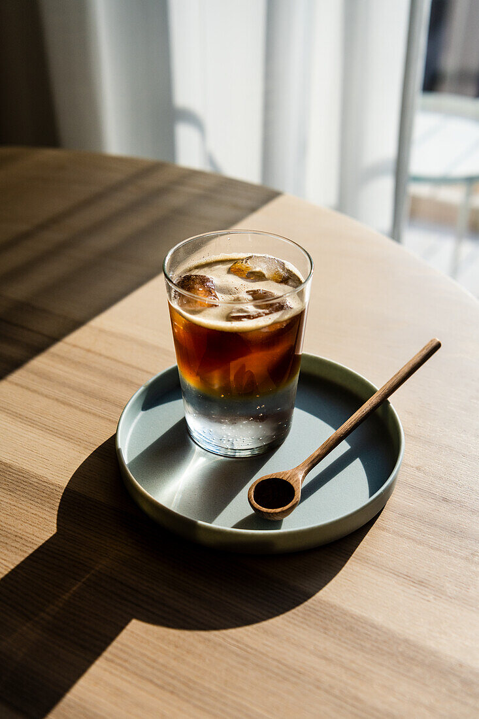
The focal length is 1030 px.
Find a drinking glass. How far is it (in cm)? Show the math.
Position in the image: (238, 346)
Edges: (236, 230), (238, 454)
Size in pixels = √((238 − 236)² + (454 − 230)²) = 224 px
Physical size ≈ 13.1 cm
Distance = focal length × physical size ÷ size in pixels = 1030 × 13.1 ÷ 224 = 60.2 cm
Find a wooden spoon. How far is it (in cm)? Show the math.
Position in the image: (291, 480)
Edges: (255, 510), (438, 340)
Size in pixels = √((438 − 255)² + (510 − 340)²) = 250 px
Physical size ≈ 14.0 cm
Distance = focal length × physical size ÷ size in pixels = 1030 × 14.0 ÷ 250 = 57.7 cm
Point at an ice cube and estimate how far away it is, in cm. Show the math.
Position in the image: (264, 270)
Edges: (232, 264), (300, 280)
Size in pixels = √((300 − 232)² + (280 − 264)²) = 70 px
Physical size ≈ 4.2 cm
Distance = focal length × physical size ÷ size in pixels = 1030 × 4.2 ÷ 70 = 61.8 cm
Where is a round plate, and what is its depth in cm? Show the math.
Position in the image: (227, 482)
Edges: (123, 471), (401, 458)
Size in pixels = √((401 − 123)² + (471 − 458)²) = 278 px
Physical size ≈ 16.3 cm
Distance = focal length × physical size ÷ size in pixels = 1030 × 16.3 ÷ 278 = 60.4 cm
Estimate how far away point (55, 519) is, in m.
0.580
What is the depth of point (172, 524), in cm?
55.9
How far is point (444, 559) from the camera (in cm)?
55.4
